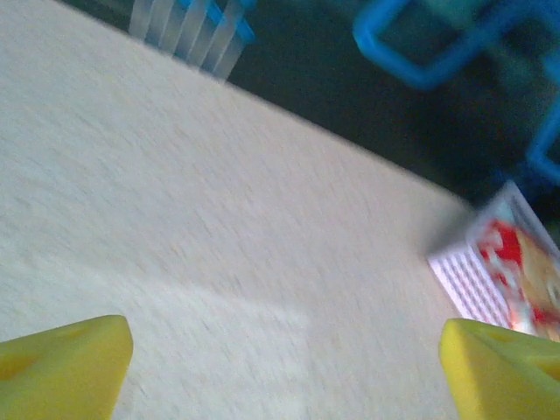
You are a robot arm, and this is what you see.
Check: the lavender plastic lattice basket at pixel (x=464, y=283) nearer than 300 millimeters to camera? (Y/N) N
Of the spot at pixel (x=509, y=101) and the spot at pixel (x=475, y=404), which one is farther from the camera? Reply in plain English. Checking the spot at pixel (x=475, y=404) against the spot at pixel (x=509, y=101), the farther from the camera turns out to be the spot at pixel (x=509, y=101).
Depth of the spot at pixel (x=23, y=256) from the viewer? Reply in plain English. In camera coordinates, the spot at pixel (x=23, y=256) has a depth of 280 millimeters.
